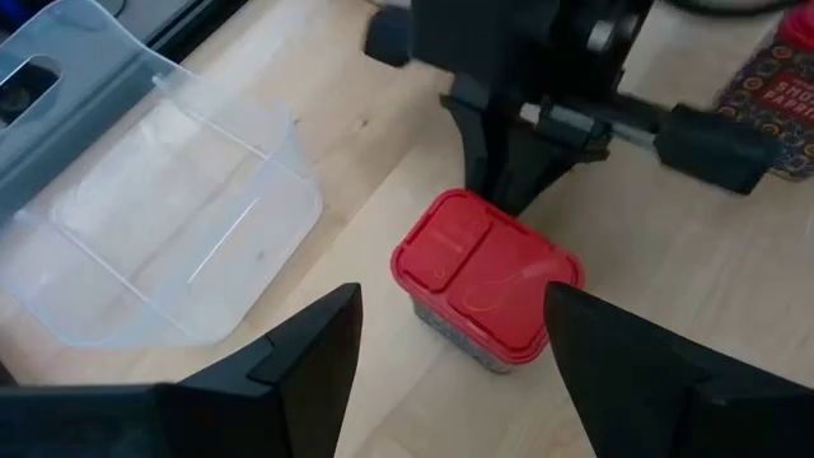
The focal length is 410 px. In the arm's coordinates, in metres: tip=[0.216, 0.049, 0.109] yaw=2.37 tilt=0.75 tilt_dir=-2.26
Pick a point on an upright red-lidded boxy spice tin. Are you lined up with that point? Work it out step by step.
Upright red-lidded boxy spice tin: at (485, 295)
Where the gripper would land if it went straight down: (448, 331)
Gap right in the image ≈ 0.014 m
Gap up in the image ≈ 0.012 m
Image right, in the arm's axes = (cos(yaw), sin(yaw)) = (cos(2.37), sin(2.37)) = (-0.717, 0.697)
Image up, in the arm's axes = (-sin(yaw), cos(yaw)) = (-0.697, -0.717)
Move = gap right * image right + gap up * image up = 0.014 * (-0.717, 0.697) + 0.012 * (-0.697, -0.717) = (-0.018, 0.001) m
Target = tip + move = (0.216, 0.049) + (-0.018, 0.001) = (0.198, 0.050) m
Length of the move = sqrt((-0.018)^2 + 0.001^2) = 0.018 m
Lined up (within 0.02 m)? 0.018 < 0.02, so yes
